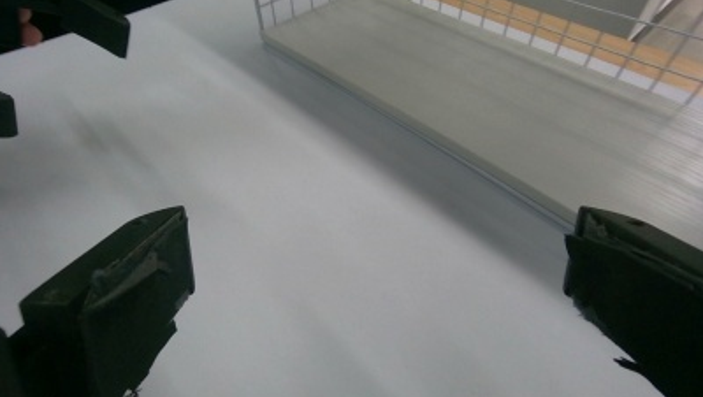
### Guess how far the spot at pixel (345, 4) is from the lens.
0.419 metres

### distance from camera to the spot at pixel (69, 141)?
0.302 metres

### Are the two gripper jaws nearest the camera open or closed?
Open

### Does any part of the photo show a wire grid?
Yes, at the top

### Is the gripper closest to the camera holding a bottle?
No, it's holding nothing

